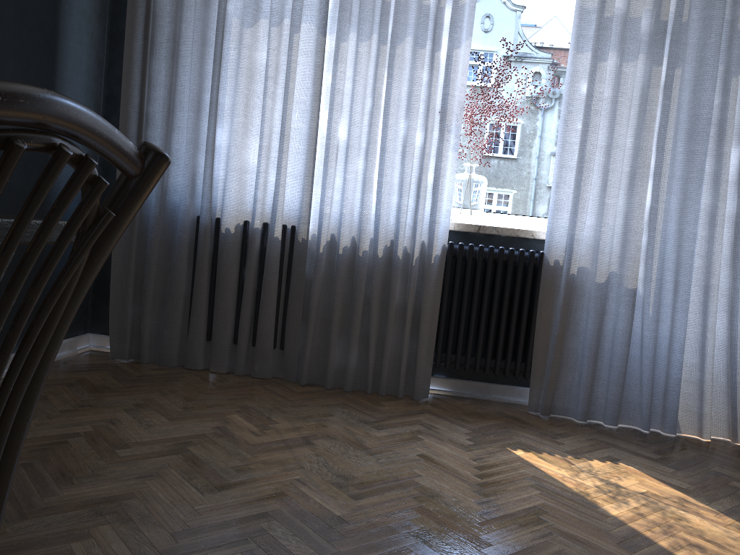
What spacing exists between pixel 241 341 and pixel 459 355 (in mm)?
1031

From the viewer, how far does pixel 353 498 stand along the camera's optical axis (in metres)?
1.81

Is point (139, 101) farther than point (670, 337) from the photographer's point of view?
Yes

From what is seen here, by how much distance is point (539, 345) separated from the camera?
2.92 metres

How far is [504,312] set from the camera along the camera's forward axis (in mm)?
2941

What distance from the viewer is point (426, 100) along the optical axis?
9.43ft

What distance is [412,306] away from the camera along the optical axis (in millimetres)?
2924

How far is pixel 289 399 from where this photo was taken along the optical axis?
276cm

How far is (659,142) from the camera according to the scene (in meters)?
2.75

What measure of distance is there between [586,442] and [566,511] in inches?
30.0

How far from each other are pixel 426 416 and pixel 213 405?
0.88 metres

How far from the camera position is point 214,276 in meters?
3.07

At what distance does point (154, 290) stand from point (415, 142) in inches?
56.4

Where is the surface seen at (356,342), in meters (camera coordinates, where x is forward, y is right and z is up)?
(2.96, -0.06, -0.26)

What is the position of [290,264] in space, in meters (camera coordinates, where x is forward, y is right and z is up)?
(3.03, -0.38, 0.11)

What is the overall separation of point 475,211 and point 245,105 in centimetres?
118

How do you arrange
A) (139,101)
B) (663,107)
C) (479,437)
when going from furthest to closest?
(139,101) → (663,107) → (479,437)

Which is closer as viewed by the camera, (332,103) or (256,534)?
(256,534)

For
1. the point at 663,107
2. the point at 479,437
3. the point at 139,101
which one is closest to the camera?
the point at 479,437

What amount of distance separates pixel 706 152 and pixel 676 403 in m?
1.09

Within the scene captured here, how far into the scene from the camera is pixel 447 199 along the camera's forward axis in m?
2.91

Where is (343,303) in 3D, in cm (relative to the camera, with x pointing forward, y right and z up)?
(299, -12, -7)
